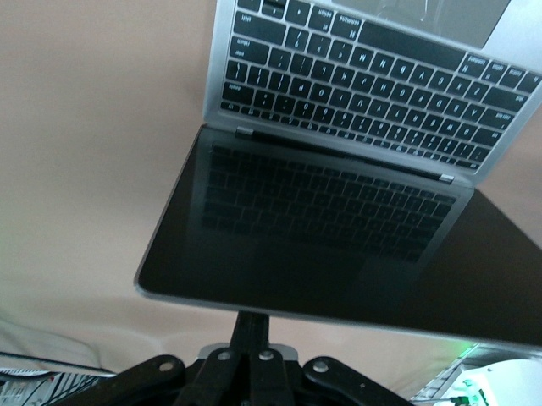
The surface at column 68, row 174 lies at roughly 13 inches from the camera.
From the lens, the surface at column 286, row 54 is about 11 inches away.
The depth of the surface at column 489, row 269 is 9 inches.
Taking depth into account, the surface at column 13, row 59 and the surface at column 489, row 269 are 16 inches apart.
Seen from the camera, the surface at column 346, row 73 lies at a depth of 11 inches.
